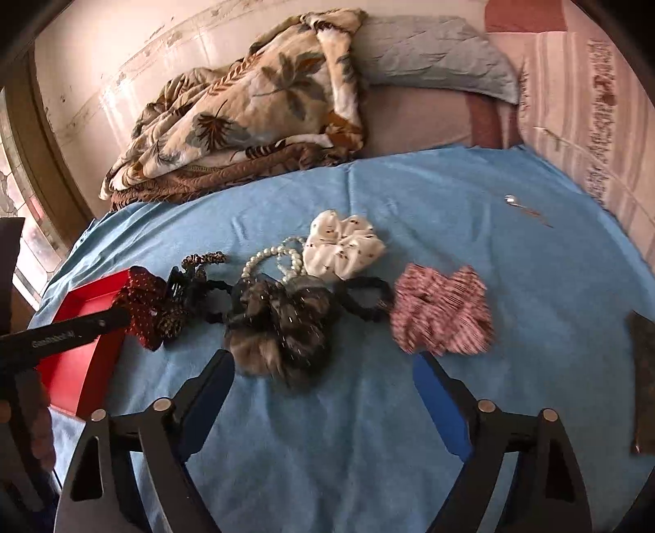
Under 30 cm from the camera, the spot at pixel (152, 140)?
No.

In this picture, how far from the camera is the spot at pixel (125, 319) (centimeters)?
17.3 cm.

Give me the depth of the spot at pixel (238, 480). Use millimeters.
131 mm.

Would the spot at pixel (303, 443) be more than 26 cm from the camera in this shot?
No.

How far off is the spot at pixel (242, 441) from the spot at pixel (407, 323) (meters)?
0.153 m.

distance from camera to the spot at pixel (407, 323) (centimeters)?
17.8 cm.

